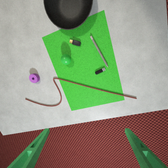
Along the camera's viewing axis, the spot at pixel (13, 49) is 422 mm out.
Between the plug at pixel (75, 42) and the USB stick at pixel (100, 71), the distance is 152 mm.
Measured point to point, the pen at pixel (99, 51) and the spot at pixel (35, 61) are 298 mm apart.
